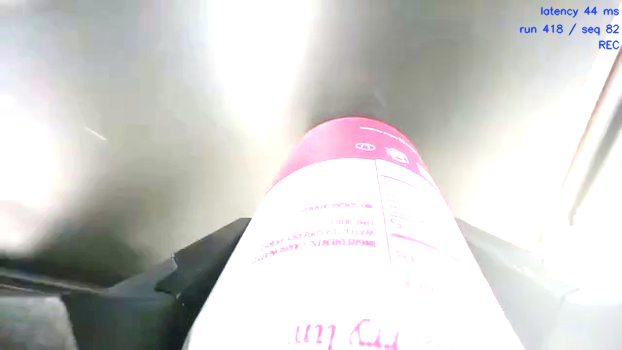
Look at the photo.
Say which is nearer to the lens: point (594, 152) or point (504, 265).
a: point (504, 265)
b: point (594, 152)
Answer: a: point (504, 265)
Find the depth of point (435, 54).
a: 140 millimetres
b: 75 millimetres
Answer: a: 140 millimetres
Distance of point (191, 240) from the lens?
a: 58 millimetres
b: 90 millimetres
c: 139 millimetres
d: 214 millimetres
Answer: d: 214 millimetres
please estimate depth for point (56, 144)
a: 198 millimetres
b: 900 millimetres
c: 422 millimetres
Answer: a: 198 millimetres
